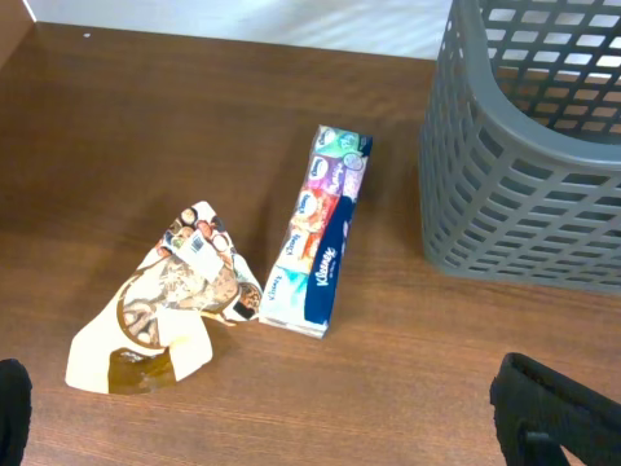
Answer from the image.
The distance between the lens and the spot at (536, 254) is 17 in.
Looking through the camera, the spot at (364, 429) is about 17 in away.
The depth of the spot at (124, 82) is 26 in.
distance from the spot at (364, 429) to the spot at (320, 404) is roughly 2 in
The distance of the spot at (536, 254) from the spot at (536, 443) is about 15 in.
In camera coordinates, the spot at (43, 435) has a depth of 16 in.
